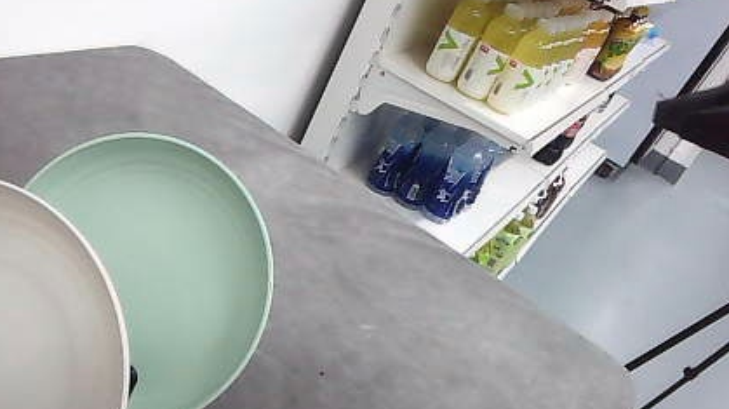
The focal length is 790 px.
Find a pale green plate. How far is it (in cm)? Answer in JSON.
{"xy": [174, 228], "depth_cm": 55.8}
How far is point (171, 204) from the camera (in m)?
0.560
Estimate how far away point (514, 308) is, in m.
0.929
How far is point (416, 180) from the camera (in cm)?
193.3
